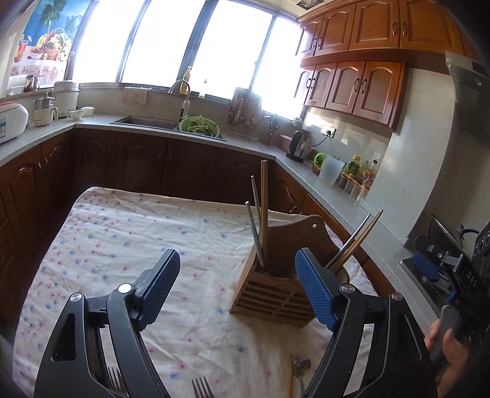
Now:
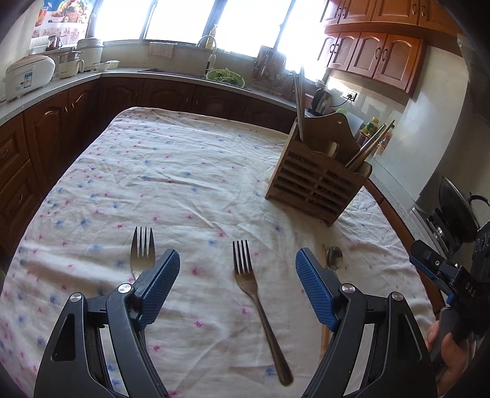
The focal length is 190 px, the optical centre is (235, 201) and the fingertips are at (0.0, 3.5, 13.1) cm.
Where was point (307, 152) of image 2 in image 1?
[271, 280]
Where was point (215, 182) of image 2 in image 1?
[174, 301]
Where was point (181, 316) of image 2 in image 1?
out of view
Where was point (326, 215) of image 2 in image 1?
[297, 321]
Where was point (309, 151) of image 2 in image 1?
[272, 279]
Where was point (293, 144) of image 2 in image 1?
[254, 275]
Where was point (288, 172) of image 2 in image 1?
[251, 296]
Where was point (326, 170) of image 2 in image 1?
[292, 293]
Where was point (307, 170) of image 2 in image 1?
[272, 294]
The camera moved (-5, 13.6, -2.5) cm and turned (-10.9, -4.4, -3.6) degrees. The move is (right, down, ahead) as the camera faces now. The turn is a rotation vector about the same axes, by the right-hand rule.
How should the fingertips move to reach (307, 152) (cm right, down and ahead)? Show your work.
In image 1: (271, 280)
Lens distortion: too large to triangulate
Depth ≈ 26.4 cm
Right of the camera ≈ 10.9 cm
Down from the camera ≈ -7.4 cm
Offset = (right, down, depth) − fingertips = (10.9, -7.4, 26.4) − (0.0, 3.5, 13.1) = (10.9, -10.9, 13.3) cm
Is that point where the fingertips would close? no
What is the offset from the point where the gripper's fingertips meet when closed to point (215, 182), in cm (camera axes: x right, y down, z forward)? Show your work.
In image 1: (174, 301)
Lens distortion: too large to triangulate
Depth ≈ 32.2 cm
Right of the camera = (x − centre x) × depth ÷ focal length = (215 − 235) × 32.2 ÷ 190 = -3.4 cm
Down from the camera = (y − centre y) × depth ÷ focal length = (182 − 201) × 32.2 ÷ 190 = -3.2 cm
Offset = (right, down, depth) − fingertips = (-3.4, -3.2, 32.2) − (0.0, 3.5, 13.1) = (-3.4, -6.7, 19.1) cm
Is that point where the fingertips would close? no
